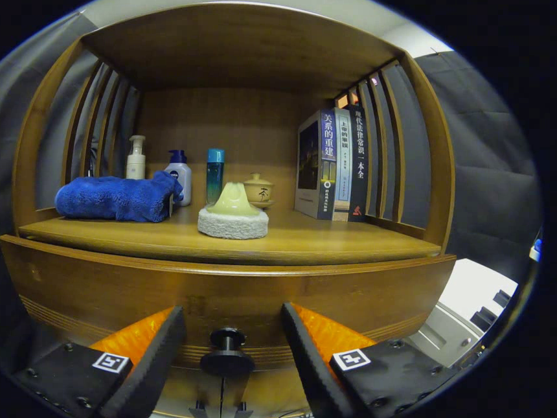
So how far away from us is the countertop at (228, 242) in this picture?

About 191 mm

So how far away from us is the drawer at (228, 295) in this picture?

About 131 mm

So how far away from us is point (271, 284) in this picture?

About 138 mm

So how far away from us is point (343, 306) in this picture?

About 155 mm

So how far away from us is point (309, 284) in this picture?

About 145 mm

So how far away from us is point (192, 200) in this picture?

About 498 mm

